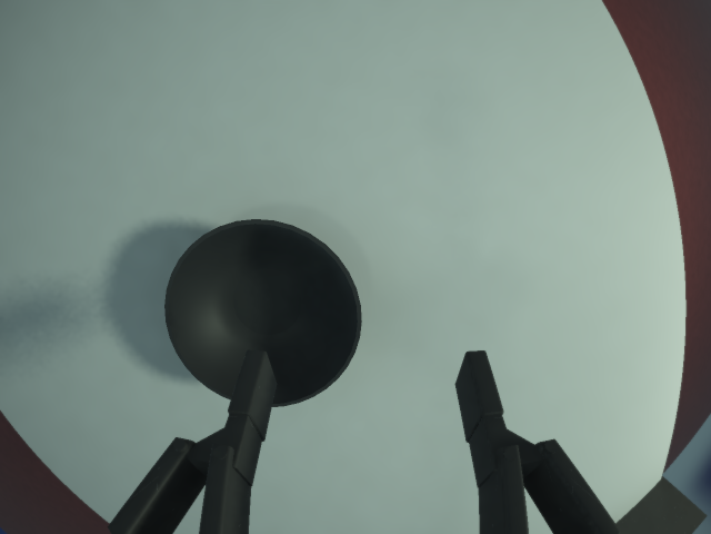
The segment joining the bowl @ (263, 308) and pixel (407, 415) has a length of 175 millimeters.
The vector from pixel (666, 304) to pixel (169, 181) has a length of 648 millimeters.
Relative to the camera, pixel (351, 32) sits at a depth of 221 millimeters.
